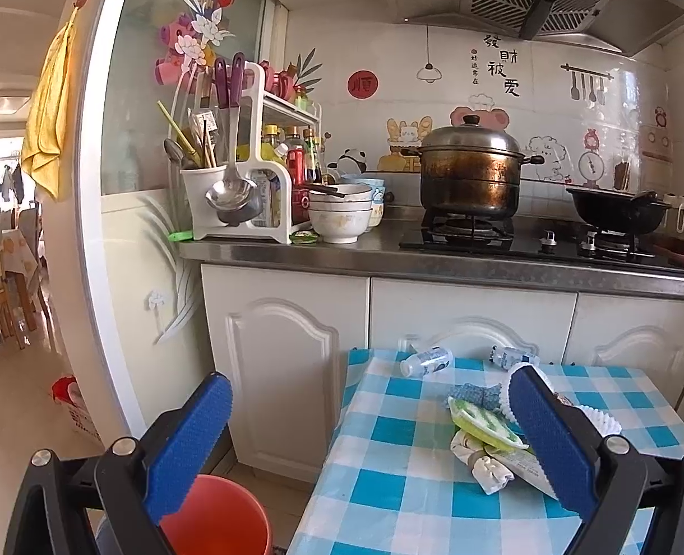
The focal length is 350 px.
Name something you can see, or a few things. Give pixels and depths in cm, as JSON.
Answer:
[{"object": "blue-and-white checked table", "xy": [420, 544], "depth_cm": 26.0}, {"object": "utensil rack", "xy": [277, 176], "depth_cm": 66.6}, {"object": "orange bin", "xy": [221, 538], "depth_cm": 44.8}, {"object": "green-striped wrapper", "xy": [481, 423], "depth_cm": 34.0}]

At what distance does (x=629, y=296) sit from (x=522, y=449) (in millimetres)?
427

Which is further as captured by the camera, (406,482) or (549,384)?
(549,384)

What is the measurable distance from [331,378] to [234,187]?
449 millimetres

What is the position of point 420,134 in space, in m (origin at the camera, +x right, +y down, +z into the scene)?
(0.250, -0.468, 1.034)

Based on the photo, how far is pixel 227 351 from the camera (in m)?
0.805

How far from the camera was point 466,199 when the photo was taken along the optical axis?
713 millimetres

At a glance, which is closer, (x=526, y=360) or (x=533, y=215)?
(x=526, y=360)

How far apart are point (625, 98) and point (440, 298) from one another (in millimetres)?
1057

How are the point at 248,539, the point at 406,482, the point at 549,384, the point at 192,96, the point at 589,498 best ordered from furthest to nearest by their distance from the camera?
1. the point at 192,96
2. the point at 549,384
3. the point at 248,539
4. the point at 406,482
5. the point at 589,498

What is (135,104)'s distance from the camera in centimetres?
57.9

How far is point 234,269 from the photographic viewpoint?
2.415 ft

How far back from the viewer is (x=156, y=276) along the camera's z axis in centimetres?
73.7

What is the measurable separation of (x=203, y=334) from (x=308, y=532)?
72.9 cm

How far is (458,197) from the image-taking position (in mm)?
721

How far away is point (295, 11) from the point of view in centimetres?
101.3

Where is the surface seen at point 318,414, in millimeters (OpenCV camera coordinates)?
(-61, 330, 782)

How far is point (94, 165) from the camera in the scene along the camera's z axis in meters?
0.486
